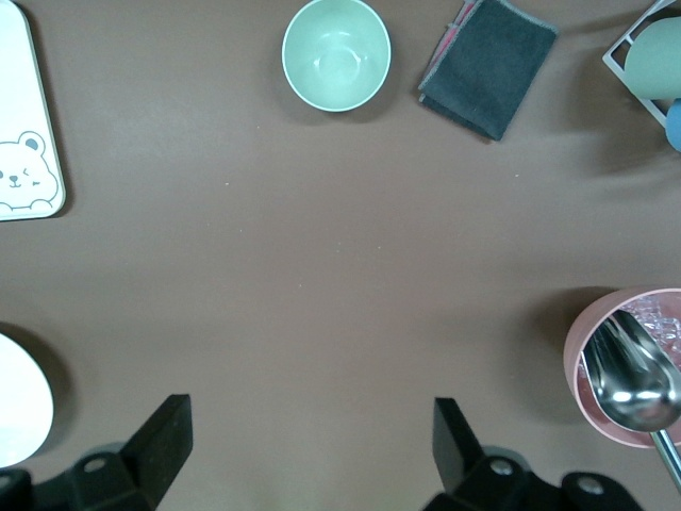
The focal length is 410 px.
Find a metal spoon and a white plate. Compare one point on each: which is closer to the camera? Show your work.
Metal spoon: pixel (634, 378), depth ~ 48.6 cm
White plate: pixel (32, 183), depth ~ 54.3 cm
Depths: 48.6 < 54.3
Closer: metal spoon
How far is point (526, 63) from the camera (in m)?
0.475
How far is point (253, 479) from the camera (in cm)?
61.6
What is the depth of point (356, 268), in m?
0.546
